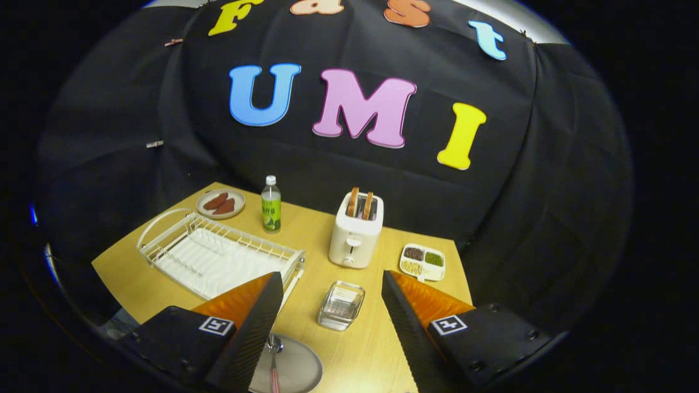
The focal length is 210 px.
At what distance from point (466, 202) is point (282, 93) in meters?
0.904

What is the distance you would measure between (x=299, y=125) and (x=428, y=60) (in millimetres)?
566

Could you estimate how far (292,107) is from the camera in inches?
26.55

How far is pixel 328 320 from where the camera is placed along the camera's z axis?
1.068ft

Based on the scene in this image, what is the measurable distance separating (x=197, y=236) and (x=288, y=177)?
1.465 ft

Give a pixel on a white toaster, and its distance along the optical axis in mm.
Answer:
[357,237], 481 mm

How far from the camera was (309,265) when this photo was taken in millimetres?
514

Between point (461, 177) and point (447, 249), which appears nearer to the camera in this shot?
point (447, 249)

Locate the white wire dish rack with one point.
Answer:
(218, 254)

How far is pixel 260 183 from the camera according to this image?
83.7cm

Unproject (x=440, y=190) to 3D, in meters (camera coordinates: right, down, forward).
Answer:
(0.372, -0.027, 0.792)

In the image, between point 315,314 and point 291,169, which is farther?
point 291,169

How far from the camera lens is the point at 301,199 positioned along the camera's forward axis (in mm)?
856

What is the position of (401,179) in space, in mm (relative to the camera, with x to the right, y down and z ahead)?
(200, -76, 782)

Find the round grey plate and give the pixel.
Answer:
(294, 369)

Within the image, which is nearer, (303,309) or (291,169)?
(303,309)

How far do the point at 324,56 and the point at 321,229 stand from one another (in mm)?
709

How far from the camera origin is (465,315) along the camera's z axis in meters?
0.068

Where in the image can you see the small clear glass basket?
(341, 305)

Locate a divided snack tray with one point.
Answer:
[423,261]

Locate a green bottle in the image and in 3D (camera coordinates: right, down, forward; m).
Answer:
(271, 205), at (-0.221, 0.030, 0.559)

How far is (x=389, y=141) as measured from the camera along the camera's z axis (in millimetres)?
716

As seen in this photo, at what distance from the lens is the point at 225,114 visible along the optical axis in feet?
2.277
